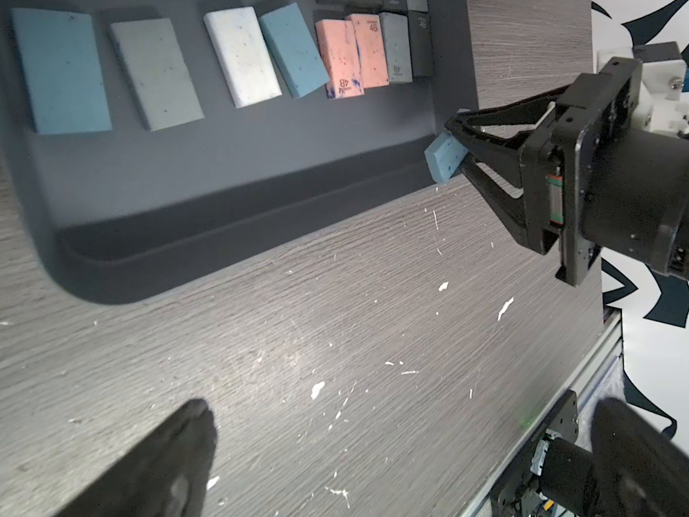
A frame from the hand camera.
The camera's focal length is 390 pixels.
**Asked to hand over the left-hand one of the two as seen in the picture, which would you give, the blue eraser at (57, 47) or the pink eraser at (335, 30)?**
the blue eraser

**With two side-by-side cameras at this spot, which would have the bigger pixel offset between views: the blue eraser at (57, 47) or the pink eraser at (335, 30)?**
the blue eraser

**If someone who confuses left with right were asked to point at the object on the left here, which would they point at, the blue eraser at (57, 47) or the pink eraser at (335, 30)?**
the pink eraser

